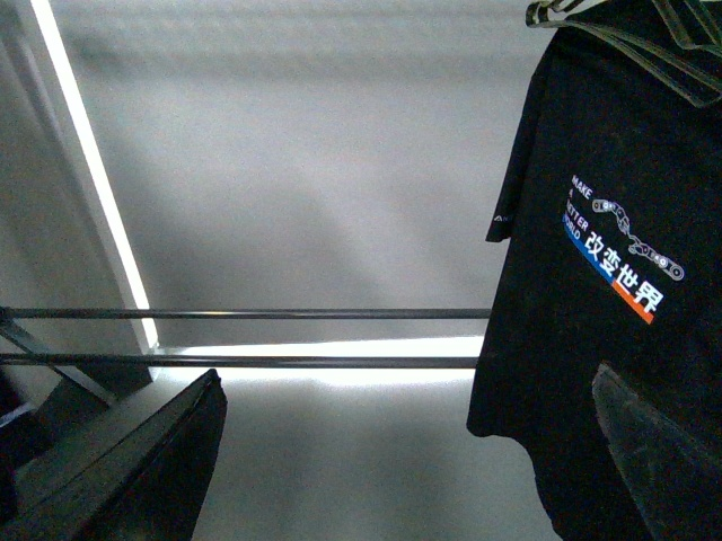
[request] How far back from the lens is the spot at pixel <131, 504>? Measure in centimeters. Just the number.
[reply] 6.7
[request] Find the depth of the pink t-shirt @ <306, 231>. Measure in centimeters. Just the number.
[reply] pink t-shirt not found
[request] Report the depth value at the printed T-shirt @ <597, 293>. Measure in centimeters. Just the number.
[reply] 55.8
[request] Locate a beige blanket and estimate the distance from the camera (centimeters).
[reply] not visible
